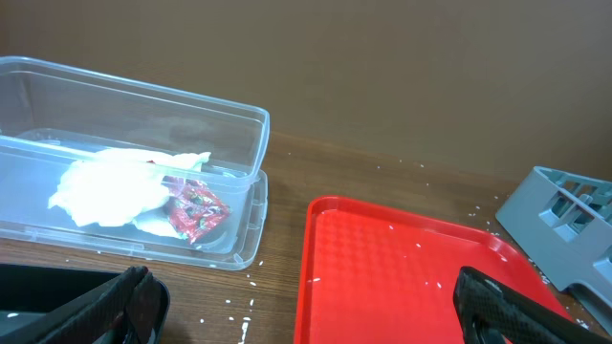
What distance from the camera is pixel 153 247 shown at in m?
0.294

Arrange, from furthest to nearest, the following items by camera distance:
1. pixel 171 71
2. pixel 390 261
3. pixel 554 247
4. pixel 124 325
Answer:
pixel 171 71 > pixel 554 247 > pixel 390 261 > pixel 124 325

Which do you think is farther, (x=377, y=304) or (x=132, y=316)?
(x=377, y=304)

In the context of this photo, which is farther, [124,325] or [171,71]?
[171,71]

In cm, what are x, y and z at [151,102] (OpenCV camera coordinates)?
(-19.8, -9.0, 39.6)

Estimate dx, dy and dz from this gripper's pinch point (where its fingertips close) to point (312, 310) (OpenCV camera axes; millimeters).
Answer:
(7, 93, 189)

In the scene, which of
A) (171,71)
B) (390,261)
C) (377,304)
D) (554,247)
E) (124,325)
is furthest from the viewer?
(171,71)

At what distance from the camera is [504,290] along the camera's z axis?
74 mm

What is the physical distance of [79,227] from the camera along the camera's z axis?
0.285m

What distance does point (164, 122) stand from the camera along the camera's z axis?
41.0 centimetres

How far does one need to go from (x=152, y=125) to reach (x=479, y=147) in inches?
24.13

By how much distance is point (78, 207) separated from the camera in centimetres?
28.4

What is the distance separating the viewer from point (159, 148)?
0.431m

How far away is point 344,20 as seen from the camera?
1.709ft

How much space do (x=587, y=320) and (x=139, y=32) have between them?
0.762 meters

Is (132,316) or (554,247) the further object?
(554,247)

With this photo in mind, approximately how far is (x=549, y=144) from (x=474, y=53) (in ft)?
0.906

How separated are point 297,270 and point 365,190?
0.213 metres

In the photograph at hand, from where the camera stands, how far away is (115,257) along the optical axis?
0.928 ft

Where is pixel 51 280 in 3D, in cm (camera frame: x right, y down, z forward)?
(-18.1, 7.7, 21.8)

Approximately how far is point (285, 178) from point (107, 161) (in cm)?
26.1

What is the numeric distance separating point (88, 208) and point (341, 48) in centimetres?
44.7

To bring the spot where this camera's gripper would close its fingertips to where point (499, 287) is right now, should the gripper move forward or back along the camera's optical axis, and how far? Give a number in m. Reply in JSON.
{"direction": "back", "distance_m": 0.019}

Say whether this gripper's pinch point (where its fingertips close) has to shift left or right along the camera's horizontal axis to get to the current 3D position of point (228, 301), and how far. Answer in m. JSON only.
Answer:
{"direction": "left", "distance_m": 0.068}

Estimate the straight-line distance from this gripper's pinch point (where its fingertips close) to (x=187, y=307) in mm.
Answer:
207

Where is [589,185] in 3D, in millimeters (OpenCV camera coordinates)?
(465, 22, 503)

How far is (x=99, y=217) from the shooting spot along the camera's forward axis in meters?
0.287
